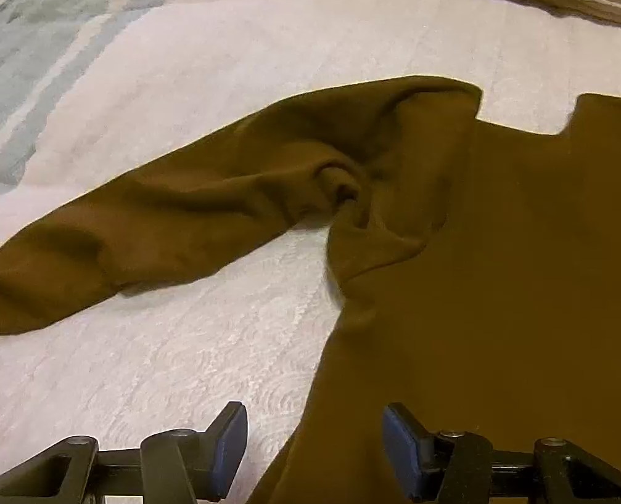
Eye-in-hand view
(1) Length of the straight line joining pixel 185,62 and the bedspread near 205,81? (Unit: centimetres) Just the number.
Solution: 4.5
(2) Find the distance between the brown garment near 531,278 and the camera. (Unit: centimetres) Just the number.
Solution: 21.0
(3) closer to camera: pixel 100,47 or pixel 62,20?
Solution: pixel 100,47
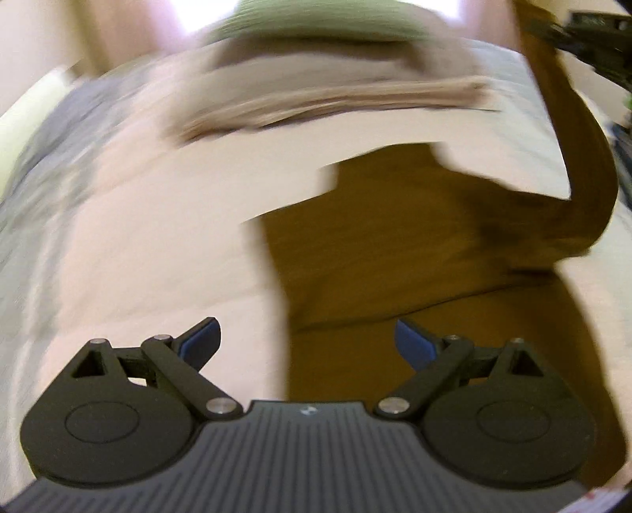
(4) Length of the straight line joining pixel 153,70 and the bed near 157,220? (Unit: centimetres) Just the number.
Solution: 88.0
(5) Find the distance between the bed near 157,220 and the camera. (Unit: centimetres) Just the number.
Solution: 42.4
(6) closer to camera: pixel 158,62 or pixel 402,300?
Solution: pixel 402,300
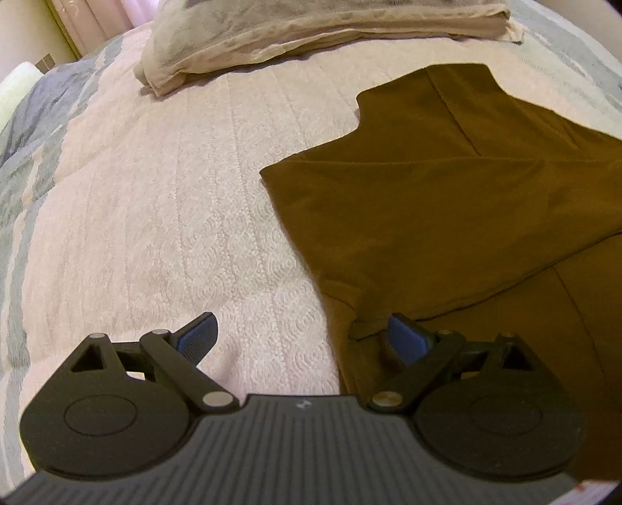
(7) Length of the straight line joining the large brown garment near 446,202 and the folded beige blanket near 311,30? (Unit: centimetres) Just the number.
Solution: 34.1
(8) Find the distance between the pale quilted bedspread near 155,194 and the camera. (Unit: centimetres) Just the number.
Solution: 27.8
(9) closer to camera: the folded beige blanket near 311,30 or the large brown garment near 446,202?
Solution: large brown garment
